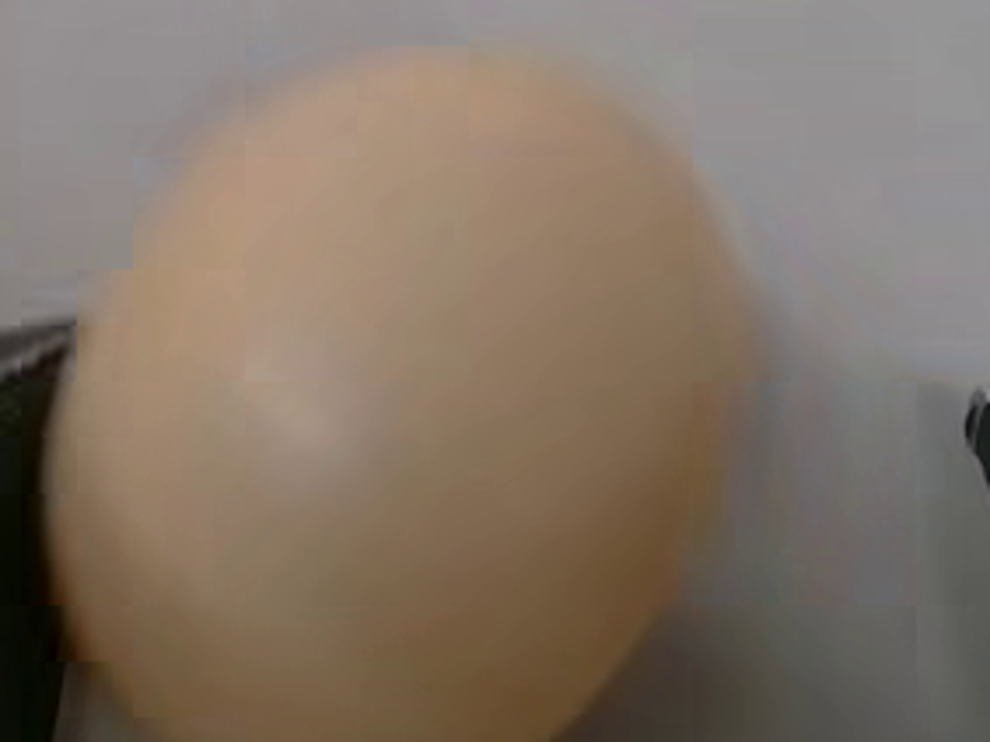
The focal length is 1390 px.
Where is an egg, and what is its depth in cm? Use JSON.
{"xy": [393, 414], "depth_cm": 7.4}
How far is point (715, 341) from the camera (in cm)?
8.5
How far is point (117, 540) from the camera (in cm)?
7.6
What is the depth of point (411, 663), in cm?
7.5
